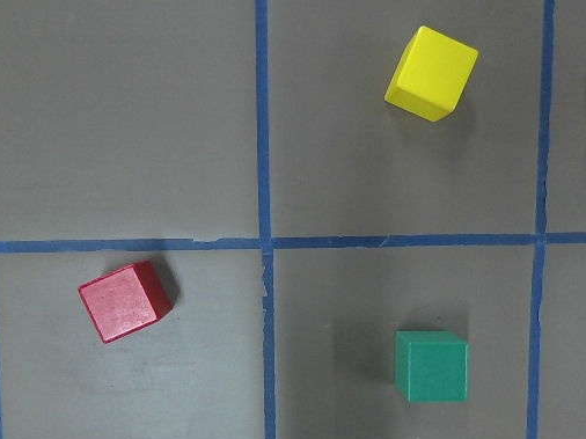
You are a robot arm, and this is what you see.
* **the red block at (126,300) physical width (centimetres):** 6.2
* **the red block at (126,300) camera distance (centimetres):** 41.6
